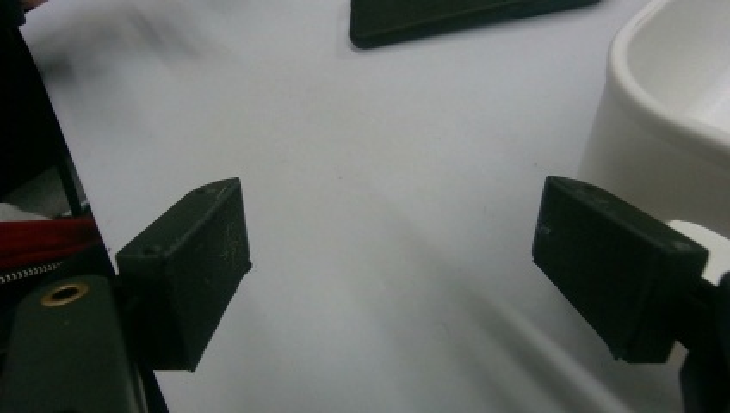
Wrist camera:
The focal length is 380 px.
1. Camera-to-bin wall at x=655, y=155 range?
7.0 cm
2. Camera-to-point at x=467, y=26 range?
24.0 cm
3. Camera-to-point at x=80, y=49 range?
35.2 cm
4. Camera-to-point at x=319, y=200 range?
18.8 cm
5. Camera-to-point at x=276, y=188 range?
19.9 cm
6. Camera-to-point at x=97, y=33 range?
36.4 cm
